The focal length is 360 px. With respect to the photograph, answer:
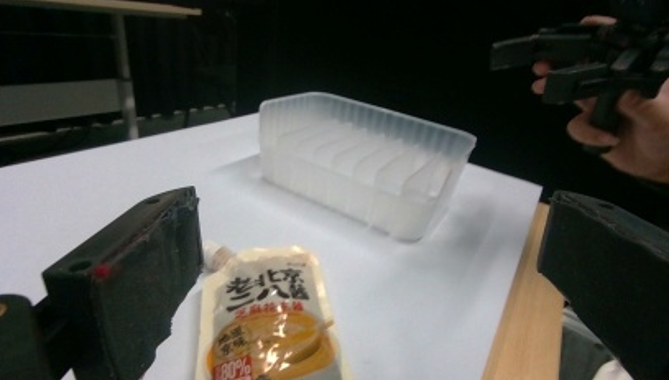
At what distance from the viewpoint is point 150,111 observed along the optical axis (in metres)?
2.297

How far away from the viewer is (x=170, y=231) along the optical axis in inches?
2.82

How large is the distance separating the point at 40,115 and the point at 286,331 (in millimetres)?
1735

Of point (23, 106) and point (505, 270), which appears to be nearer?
point (505, 270)

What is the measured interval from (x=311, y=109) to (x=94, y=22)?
195.8 cm

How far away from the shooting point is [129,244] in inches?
2.37

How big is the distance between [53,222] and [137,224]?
33.4 cm

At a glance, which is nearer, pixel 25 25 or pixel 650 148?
pixel 650 148

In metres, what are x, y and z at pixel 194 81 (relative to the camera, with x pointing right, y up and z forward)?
(-0.950, 0.739, 2.429)

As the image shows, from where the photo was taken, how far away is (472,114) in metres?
0.971

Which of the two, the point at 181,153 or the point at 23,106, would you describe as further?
the point at 23,106

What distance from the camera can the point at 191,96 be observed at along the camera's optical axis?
245.7 cm

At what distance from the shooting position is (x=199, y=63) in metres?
2.403

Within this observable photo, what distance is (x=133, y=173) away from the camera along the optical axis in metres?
0.419

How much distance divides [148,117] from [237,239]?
2320mm

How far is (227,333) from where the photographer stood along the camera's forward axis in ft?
0.743

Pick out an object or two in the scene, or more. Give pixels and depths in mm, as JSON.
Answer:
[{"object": "pouch", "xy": [272, 321], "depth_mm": 233}]

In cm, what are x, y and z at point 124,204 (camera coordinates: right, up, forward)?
(-21.2, -1.5, 36.0)
